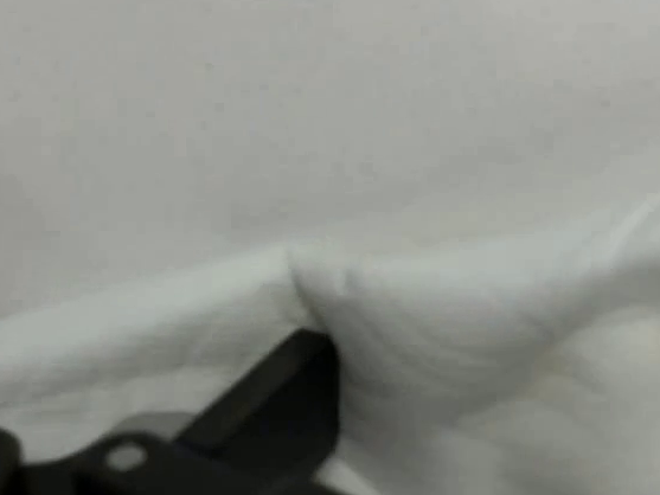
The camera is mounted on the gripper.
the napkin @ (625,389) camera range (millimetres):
143
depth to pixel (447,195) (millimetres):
147
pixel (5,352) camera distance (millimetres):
158
